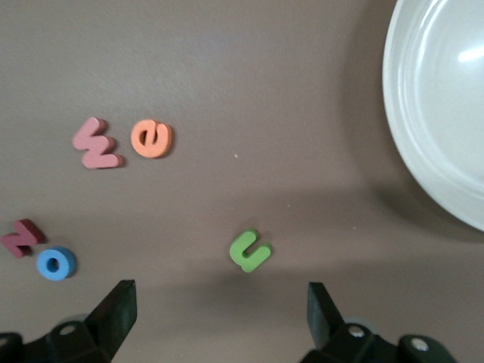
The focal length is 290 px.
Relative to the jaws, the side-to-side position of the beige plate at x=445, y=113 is 13 cm right.
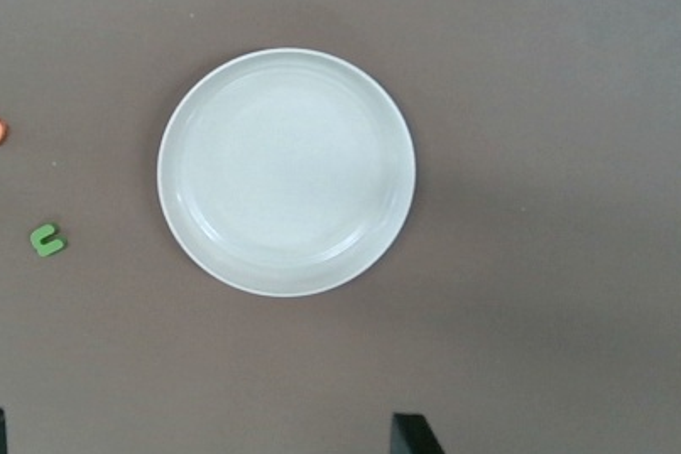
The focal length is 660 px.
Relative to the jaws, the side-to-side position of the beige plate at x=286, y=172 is 5 cm right.
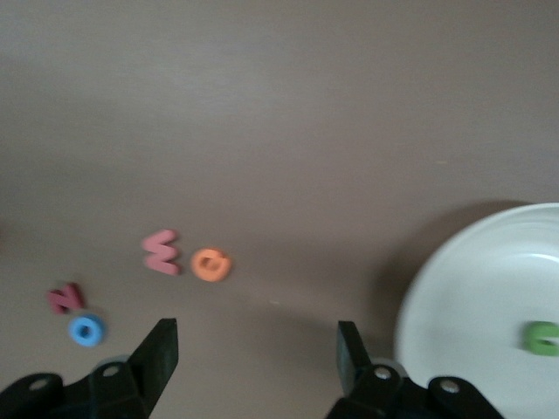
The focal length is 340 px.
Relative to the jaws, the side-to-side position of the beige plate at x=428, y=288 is 11 cm right.
